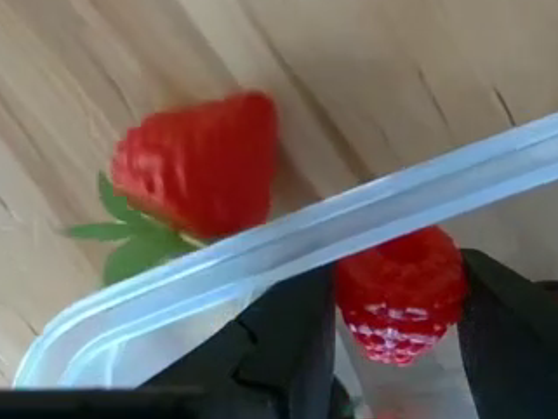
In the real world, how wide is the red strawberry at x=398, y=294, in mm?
22 mm.

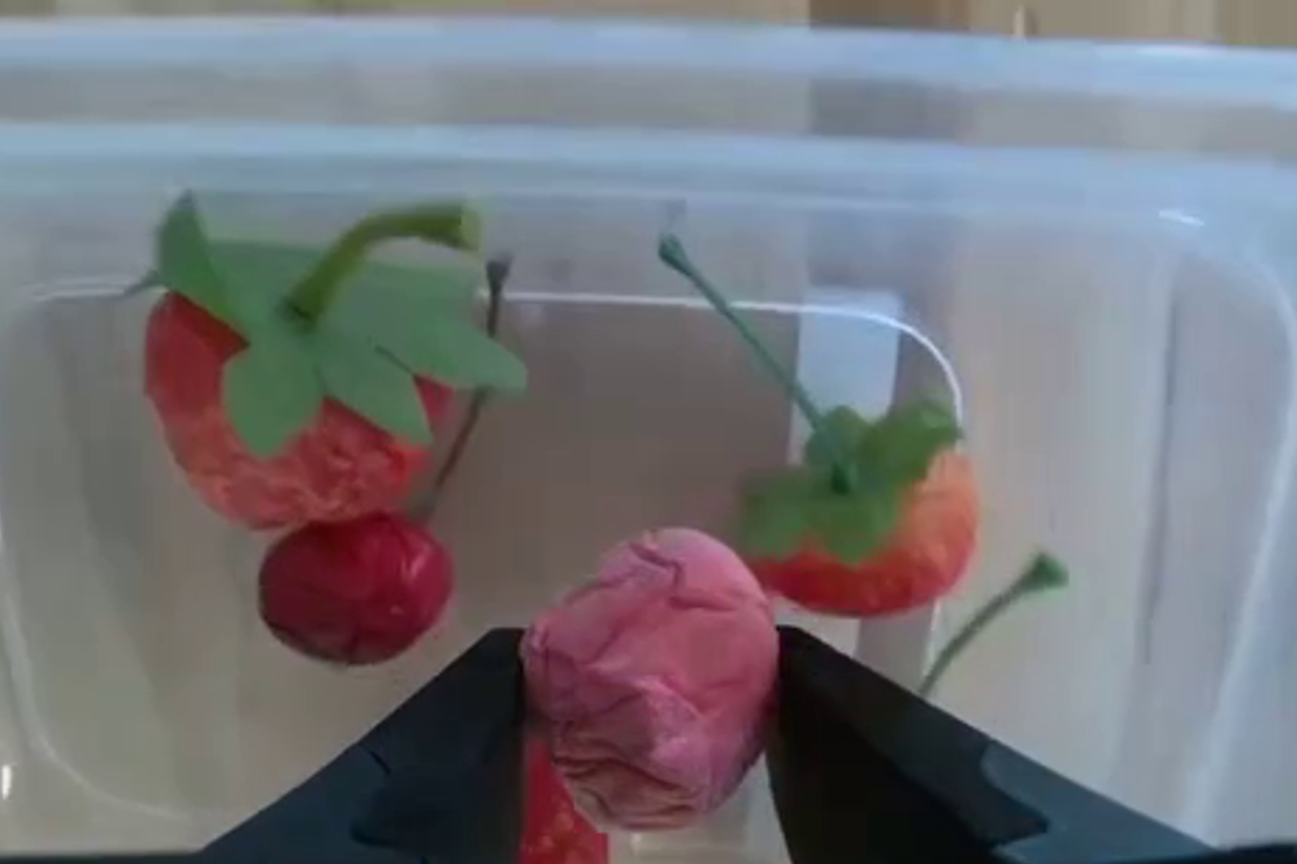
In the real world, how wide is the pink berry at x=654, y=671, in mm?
28 mm.

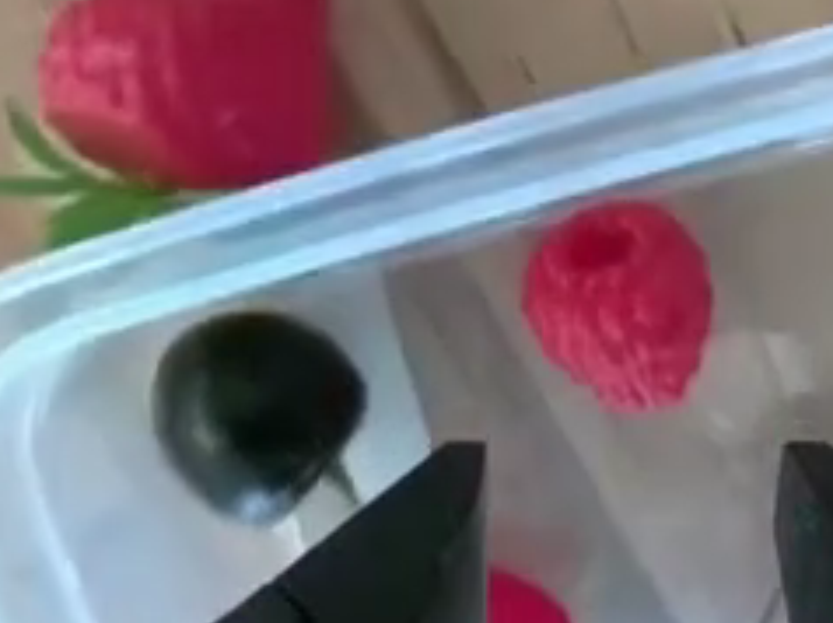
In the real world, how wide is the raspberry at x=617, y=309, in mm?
22 mm.

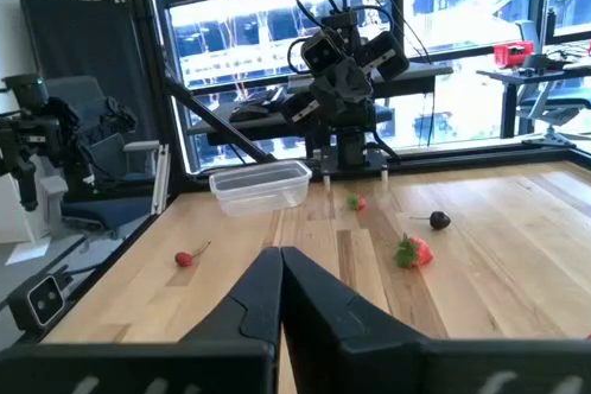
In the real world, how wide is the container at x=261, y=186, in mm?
155 mm.

